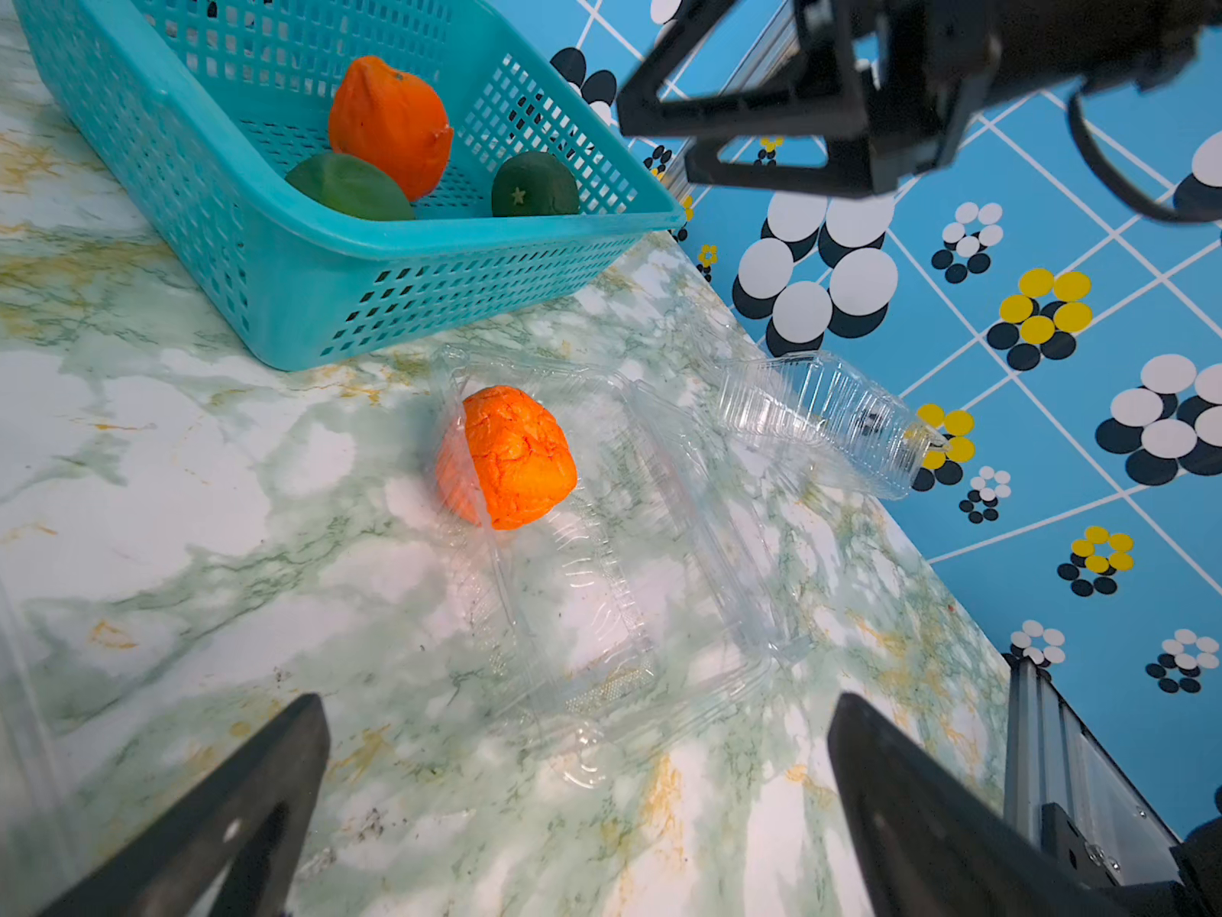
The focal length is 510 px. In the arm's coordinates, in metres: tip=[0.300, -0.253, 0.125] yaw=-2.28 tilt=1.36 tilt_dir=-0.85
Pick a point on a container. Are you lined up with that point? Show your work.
Container: at (632, 628)
Where the gripper would land, going straight down: (361, 854)
Error right in the image ≈ 0.116 m
Error up in the image ≈ 0.104 m
Image right, in the arm's axes = (cos(yaw), sin(yaw)) = (cos(-2.28), sin(-2.28)) = (-0.651, -0.759)
Image up, in the arm's axes = (-sin(yaw), cos(yaw)) = (0.759, -0.651)
Move = error right × image right + error up × image up = 0.116 × (-0.651, -0.759) + 0.104 × (0.759, -0.651) = (0.003, -0.156) m
Target = tip + move = (0.300, -0.253) + (0.003, -0.156) = (0.303, -0.409) m
Distance to move = √(0.003² + (-0.156)²) = 0.156 m
Lined up (within 0.02 m)? 0.156 ≥ 0.02, so no
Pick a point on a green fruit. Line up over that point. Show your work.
Green fruit: at (536, 189)
Where the gripper would land, going straight down: (361, 854)
Error right in the image ≈ -0.004 m
Error up in the image ≈ 0.378 m
Image right, in the arm's axes = (cos(yaw), sin(yaw)) = (cos(-2.28), sin(-2.28)) = (-0.651, -0.759)
Image up, in the arm's axes = (-sin(yaw), cos(yaw)) = (0.759, -0.651)
Move = error right × image right + error up × image up = -0.004 × (-0.651, -0.759) + 0.378 × (0.759, -0.651) = (0.290, -0.243) m
Target = tip + move = (0.300, -0.253) + (0.290, -0.243) = (0.590, -0.496) m
Distance to move = √(0.290² + (-0.243)²) = 0.378 m
Already lined up (within 0.02 m)? 0.378 ≥ 0.02, so no
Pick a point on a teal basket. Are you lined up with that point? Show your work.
Teal basket: at (195, 87)
Where the gripper would land, going straight down: (361, 854)
Error right in the image ≈ -0.133 m
Error up in the image ≈ 0.140 m
Image right, in the arm's axes = (cos(yaw), sin(yaw)) = (cos(-2.28), sin(-2.28)) = (-0.651, -0.759)
Image up, in the arm's axes = (-sin(yaw), cos(yaw)) = (0.759, -0.651)
Move = error right × image right + error up × image up = -0.133 × (-0.651, -0.759) + 0.140 × (0.759, -0.651) = (0.193, 0.010) m
Target = tip + move = (0.300, -0.253) + (0.193, 0.010) = (0.493, -0.243) m
Distance to move = √(0.193² + 0.010²) = 0.193 m
Lined up (within 0.02 m)? 0.193 ≥ 0.02, so no
